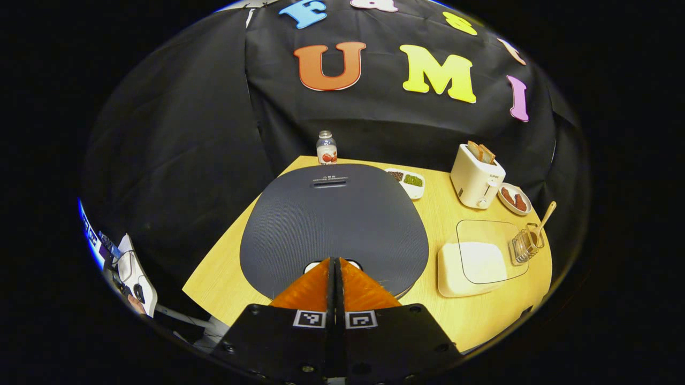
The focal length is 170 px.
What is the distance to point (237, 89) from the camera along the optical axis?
21.56 inches

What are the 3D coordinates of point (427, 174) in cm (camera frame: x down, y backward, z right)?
(-9.5, -66.3, 37.6)

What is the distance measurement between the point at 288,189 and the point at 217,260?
1.153 feet

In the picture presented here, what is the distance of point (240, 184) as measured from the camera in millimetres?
790

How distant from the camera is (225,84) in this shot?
47.7 cm

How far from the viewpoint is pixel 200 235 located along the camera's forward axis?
64.6 centimetres

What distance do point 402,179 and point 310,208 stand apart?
1.568ft

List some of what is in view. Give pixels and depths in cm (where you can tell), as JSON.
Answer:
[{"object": "cooker", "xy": [332, 224], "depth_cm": 19.9}, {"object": "table", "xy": [481, 315]}, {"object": "rice box", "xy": [473, 265], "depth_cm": 25.0}]

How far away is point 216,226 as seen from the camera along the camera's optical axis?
2.391ft

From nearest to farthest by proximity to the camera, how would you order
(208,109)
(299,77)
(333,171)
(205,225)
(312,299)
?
1. (312,299)
2. (333,171)
3. (208,109)
4. (299,77)
5. (205,225)

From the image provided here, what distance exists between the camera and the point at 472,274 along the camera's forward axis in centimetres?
24.0

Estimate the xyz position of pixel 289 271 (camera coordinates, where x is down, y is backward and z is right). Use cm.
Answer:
(9.2, -15.3, -5.3)

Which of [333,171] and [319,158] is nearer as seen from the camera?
[333,171]

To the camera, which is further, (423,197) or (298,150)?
(298,150)

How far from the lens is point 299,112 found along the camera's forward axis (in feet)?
2.305

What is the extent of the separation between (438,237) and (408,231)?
0.298 m

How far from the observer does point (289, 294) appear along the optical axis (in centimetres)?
8.4
